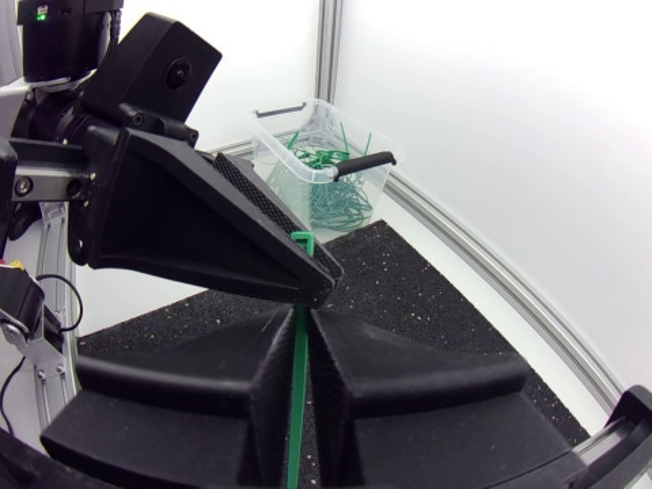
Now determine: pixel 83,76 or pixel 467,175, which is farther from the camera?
pixel 467,175
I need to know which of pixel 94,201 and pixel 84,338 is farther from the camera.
pixel 84,338
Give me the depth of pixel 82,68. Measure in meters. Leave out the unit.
0.105
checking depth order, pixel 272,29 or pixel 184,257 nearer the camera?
pixel 184,257
